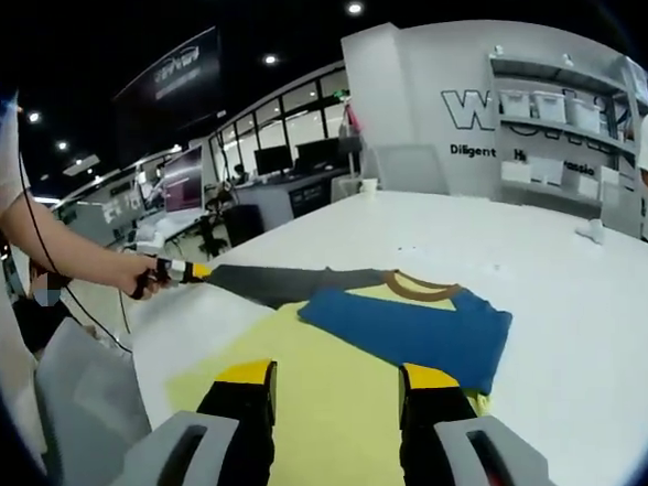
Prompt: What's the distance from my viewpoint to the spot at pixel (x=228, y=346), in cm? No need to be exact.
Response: Its depth is about 32 cm.

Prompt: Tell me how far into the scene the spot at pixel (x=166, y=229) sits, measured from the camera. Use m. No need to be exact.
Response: The spot at pixel (x=166, y=229) sits about 0.66 m away.

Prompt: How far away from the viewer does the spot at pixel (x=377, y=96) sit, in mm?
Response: Estimated at 2239 mm.

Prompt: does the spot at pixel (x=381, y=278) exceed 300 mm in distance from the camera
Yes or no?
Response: Yes.

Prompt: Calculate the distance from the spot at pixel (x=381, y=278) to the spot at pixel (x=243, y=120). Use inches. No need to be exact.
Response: Straight line: 228 in.

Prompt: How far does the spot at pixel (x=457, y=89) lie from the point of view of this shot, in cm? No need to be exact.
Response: That's 180 cm.

